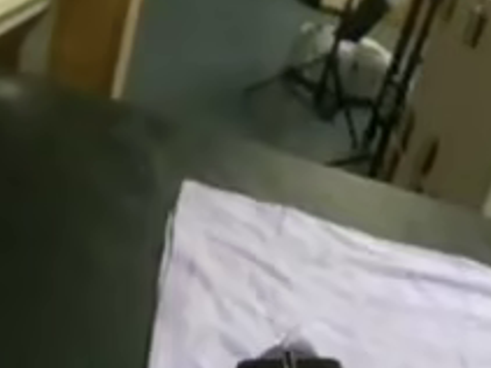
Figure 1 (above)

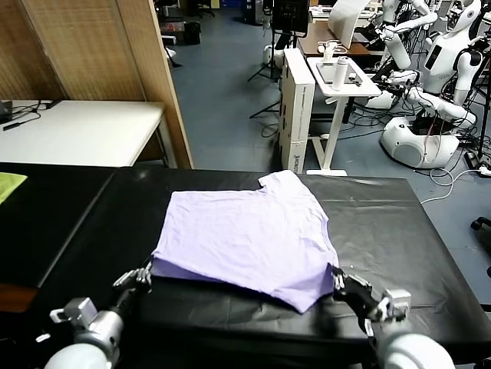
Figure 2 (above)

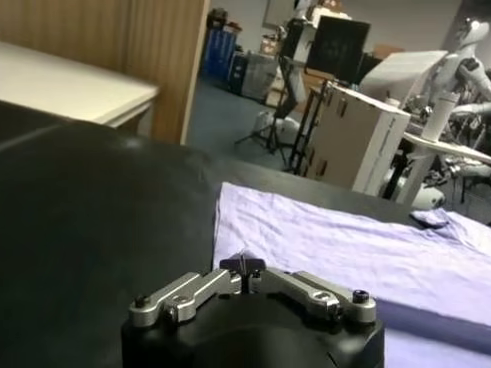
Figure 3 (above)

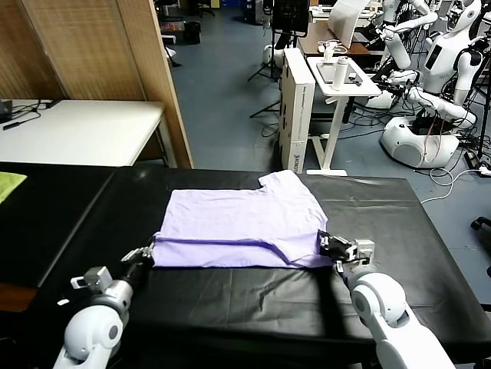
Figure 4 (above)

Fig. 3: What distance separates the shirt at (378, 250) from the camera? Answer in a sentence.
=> Measured from the camera, the shirt at (378, 250) is 41.4 cm away.
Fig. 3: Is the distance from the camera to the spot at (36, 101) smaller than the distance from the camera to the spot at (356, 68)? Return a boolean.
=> true
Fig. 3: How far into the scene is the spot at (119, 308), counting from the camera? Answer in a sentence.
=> The spot at (119, 308) has a depth from the camera of 23.2 cm.
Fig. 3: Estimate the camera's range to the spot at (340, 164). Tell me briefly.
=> The depth of the spot at (340, 164) is 149.6 cm.
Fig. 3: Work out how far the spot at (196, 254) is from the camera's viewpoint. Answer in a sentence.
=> The camera sees the spot at (196, 254) at a depth of 31.3 cm.
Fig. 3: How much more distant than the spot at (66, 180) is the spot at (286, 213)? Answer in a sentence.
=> Seen from the camera, the spot at (286, 213) lies further off than the spot at (66, 180) by about 6.9 cm.
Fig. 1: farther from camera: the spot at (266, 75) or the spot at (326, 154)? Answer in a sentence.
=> Of the pair the spot at (266, 75) and the spot at (326, 154), the one farther out is the spot at (266, 75).
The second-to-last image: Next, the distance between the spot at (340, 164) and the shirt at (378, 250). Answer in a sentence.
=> The shirt at (378, 250) lies at a distance from the spot at (340, 164) of about 112.6 cm.
